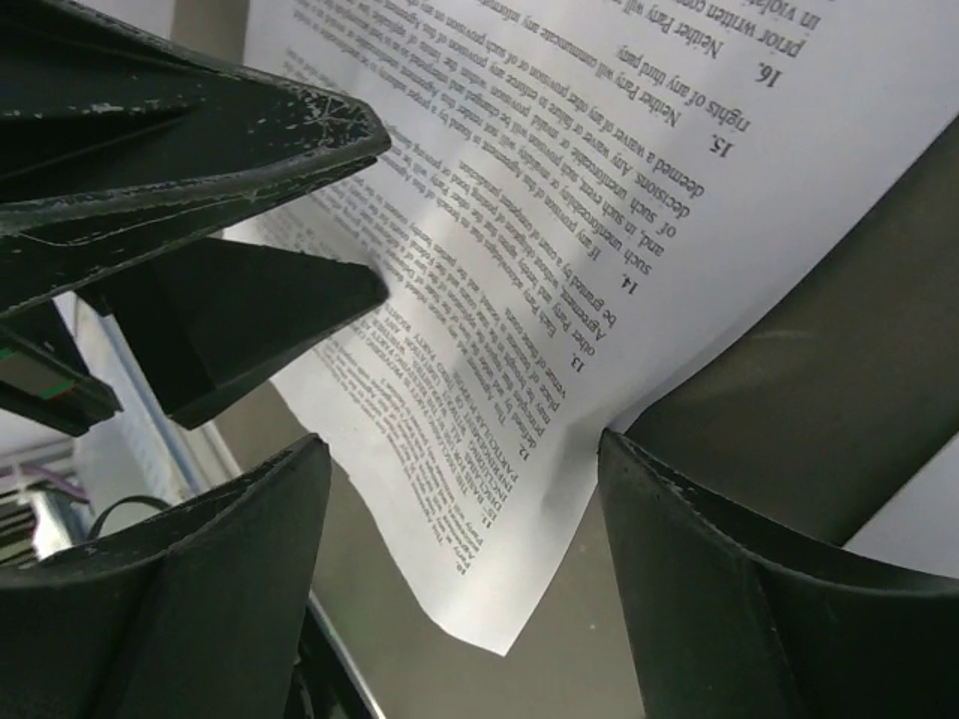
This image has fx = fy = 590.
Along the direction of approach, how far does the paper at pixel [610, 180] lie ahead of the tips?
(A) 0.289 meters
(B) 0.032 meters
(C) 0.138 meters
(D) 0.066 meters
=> B
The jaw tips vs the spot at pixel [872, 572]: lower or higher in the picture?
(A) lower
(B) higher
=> B
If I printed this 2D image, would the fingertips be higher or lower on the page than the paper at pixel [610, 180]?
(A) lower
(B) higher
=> A
